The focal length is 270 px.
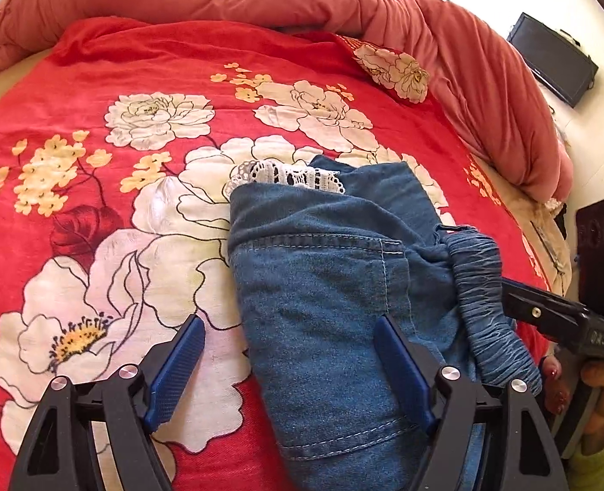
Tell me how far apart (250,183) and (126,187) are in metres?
0.090

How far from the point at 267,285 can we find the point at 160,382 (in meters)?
0.060

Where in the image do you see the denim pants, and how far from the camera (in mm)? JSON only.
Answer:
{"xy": [331, 322], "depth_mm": 107}

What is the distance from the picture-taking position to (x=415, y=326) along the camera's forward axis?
0.382 ft

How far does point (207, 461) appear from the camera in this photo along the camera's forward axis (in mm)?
75

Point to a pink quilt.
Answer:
[245, 4]

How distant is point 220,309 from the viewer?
12.4 cm

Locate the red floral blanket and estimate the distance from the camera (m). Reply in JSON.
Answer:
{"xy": [95, 171], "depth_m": 0.146}

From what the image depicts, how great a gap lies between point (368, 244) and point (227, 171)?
11.9 cm

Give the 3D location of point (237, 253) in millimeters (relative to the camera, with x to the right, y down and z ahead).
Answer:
(-31, 4, 126)

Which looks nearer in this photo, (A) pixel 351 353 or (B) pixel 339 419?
(B) pixel 339 419

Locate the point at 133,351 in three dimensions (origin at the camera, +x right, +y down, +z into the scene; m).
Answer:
(-0.075, 0.047, 0.094)

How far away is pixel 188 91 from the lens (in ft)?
0.792

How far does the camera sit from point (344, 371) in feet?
0.309

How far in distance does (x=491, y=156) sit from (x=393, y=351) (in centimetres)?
66.0

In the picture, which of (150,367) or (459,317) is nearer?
(150,367)

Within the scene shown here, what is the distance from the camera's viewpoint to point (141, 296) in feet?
0.366

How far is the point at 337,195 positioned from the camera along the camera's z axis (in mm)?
146

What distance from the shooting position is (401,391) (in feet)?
0.264

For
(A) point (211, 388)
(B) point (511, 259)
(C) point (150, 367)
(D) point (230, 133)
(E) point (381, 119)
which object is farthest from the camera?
(E) point (381, 119)
